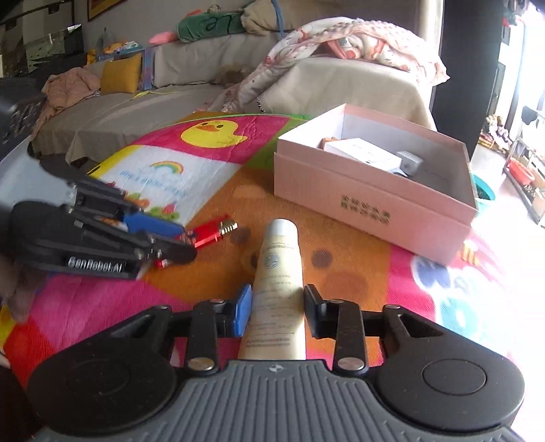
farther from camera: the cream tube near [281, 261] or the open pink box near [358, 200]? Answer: The open pink box.
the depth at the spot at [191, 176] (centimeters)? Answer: Roughly 30.7 cm.
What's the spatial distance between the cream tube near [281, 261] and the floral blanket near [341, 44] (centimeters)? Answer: Roughly 47.3 cm.
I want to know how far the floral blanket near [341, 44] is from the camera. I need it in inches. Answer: Roughly 15.5 in.
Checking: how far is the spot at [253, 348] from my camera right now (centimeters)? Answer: Roughly 10.6 cm.
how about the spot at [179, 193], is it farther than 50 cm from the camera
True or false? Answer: False.
